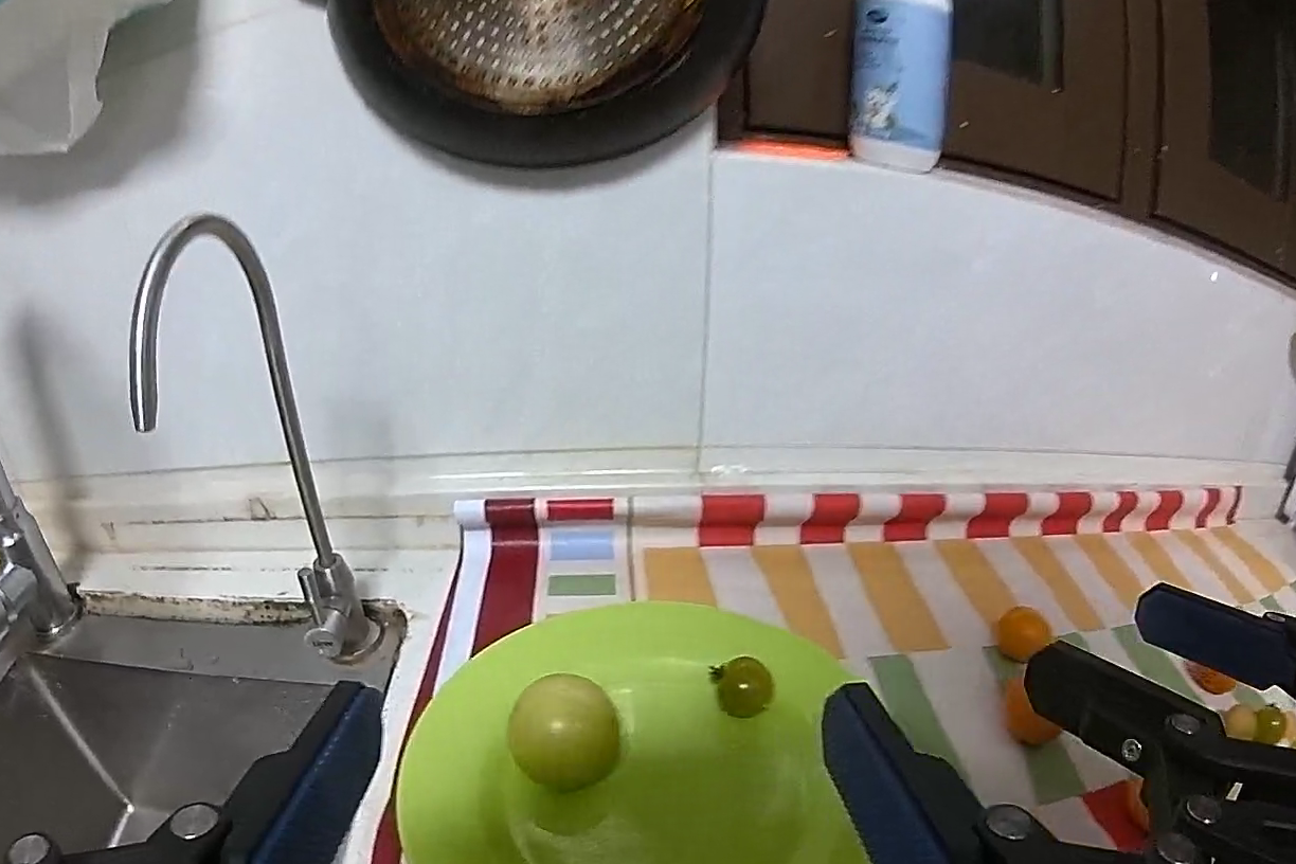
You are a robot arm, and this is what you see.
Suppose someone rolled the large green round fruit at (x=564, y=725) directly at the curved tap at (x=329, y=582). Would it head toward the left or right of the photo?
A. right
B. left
B
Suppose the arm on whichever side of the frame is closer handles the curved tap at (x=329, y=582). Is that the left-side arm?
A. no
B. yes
B
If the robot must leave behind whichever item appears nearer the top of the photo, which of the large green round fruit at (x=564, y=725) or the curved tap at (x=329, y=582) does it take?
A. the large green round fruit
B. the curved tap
A
